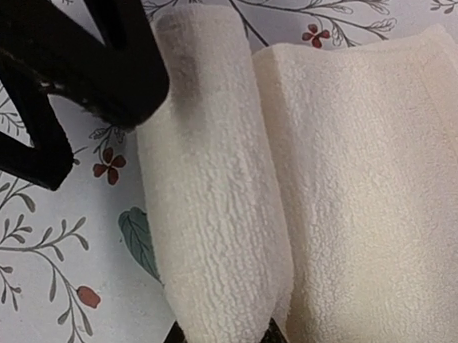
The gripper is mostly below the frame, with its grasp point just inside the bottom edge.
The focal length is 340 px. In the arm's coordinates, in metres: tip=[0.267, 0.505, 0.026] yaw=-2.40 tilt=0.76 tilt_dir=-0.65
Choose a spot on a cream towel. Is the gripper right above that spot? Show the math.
Cream towel: at (369, 200)
Going straight down, the gripper lands at: (224, 331)
Gap right in the image ≈ 0.049 m
Gap up in the image ≈ 0.040 m
Image right, in the arm's axes = (cos(yaw), sin(yaw)) = (cos(-2.40), sin(-2.40)) = (-0.737, -0.675)
Image up, in the arm's axes = (-sin(yaw), cos(yaw)) = (0.675, -0.737)
Move = gap right × image right + gap up × image up = 0.049 × (-0.737, -0.675) + 0.040 × (0.675, -0.737) = (-0.009, -0.063) m
Target = tip + move = (0.267, 0.505) + (-0.009, -0.063) = (0.258, 0.442) m
Length of the move = √((-0.009)² + (-0.063)²) = 0.064 m
Lined up (within 0.02 m)? 0.064 ≥ 0.02, so no
